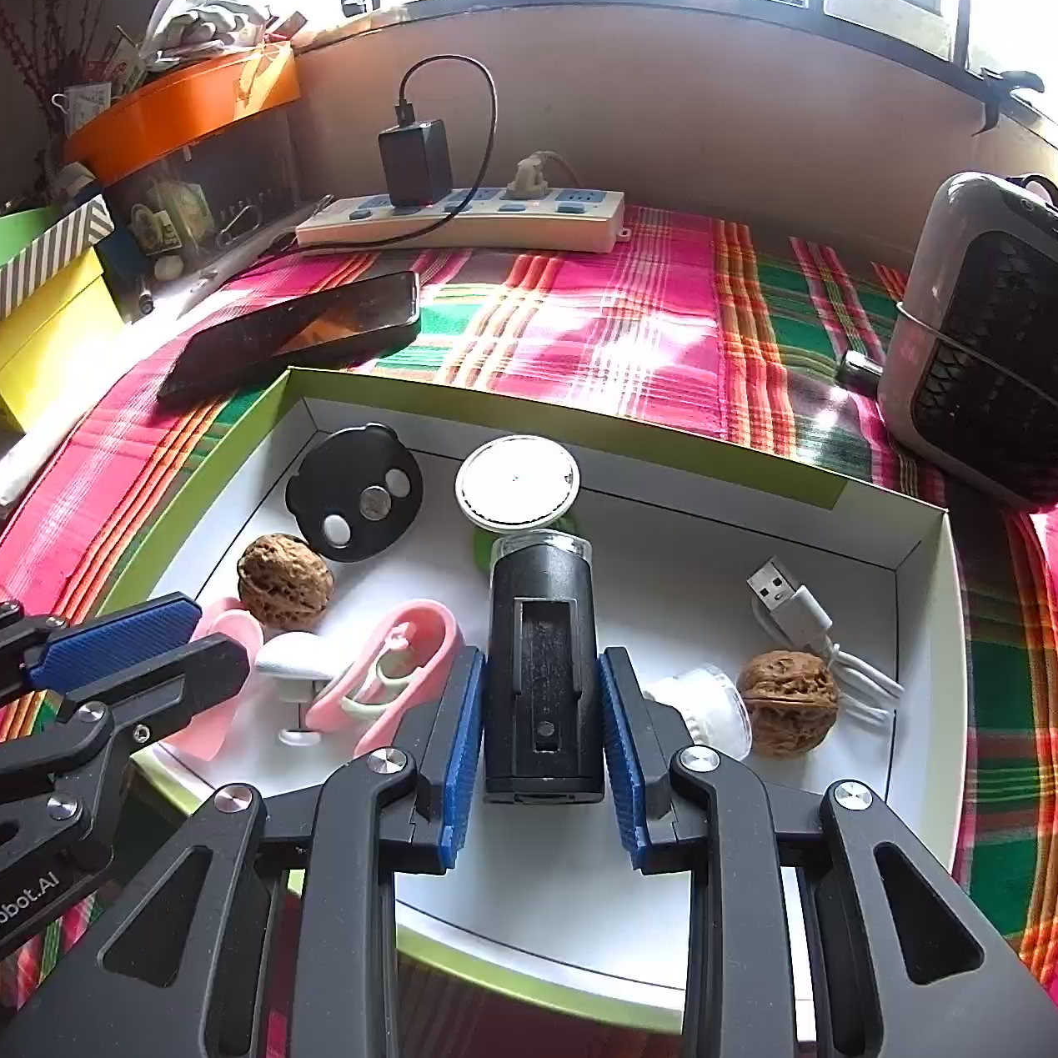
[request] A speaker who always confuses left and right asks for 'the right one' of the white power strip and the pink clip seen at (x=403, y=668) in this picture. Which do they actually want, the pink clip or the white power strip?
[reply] the pink clip
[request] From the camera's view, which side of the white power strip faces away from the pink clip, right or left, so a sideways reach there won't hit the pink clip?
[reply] right
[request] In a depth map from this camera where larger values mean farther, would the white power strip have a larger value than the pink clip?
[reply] yes
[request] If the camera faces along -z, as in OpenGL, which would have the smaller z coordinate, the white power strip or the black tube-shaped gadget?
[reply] the white power strip
